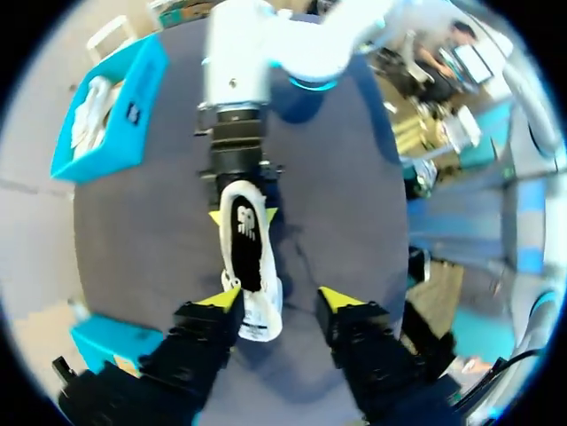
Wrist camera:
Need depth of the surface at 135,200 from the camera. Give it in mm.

337 millimetres

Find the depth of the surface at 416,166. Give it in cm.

87.3 centimetres

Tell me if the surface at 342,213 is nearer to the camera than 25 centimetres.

nope

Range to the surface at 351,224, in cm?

38.4 centimetres

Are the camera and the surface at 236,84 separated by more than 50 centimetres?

nope

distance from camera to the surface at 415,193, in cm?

87.2 centimetres

